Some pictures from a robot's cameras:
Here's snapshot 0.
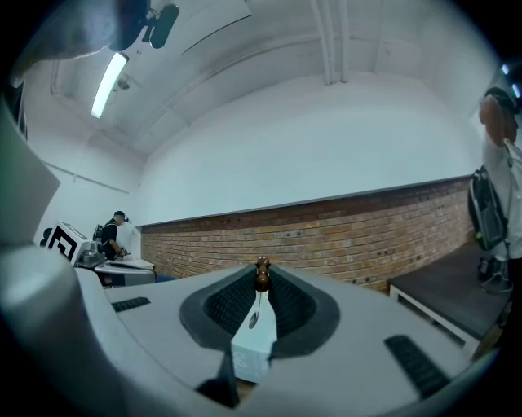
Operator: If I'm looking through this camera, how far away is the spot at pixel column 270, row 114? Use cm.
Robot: 109.7cm
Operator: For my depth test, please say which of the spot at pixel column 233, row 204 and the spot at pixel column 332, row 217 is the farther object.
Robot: the spot at pixel column 233, row 204
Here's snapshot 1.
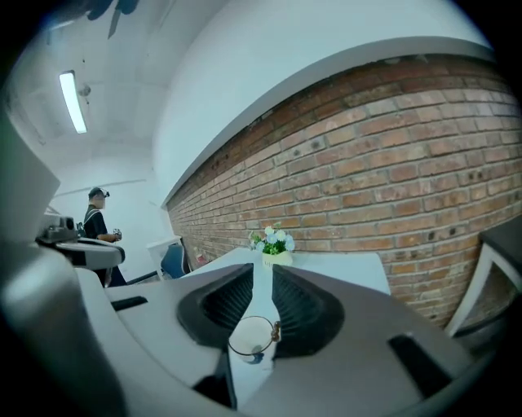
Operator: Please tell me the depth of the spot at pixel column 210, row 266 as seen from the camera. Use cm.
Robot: 61.2cm
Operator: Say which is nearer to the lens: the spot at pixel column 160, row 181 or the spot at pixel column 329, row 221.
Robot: the spot at pixel column 329, row 221
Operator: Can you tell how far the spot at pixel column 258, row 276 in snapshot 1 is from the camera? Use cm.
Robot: 44.9cm
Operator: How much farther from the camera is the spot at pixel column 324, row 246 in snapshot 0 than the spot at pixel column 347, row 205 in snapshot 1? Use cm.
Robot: 42.4cm
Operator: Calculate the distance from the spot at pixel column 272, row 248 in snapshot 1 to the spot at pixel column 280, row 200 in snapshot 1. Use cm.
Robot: 23.5cm
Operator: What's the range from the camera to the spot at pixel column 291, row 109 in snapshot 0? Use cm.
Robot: 102.0cm
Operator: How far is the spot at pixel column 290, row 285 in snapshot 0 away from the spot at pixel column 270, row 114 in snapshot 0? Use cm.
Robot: 143.5cm
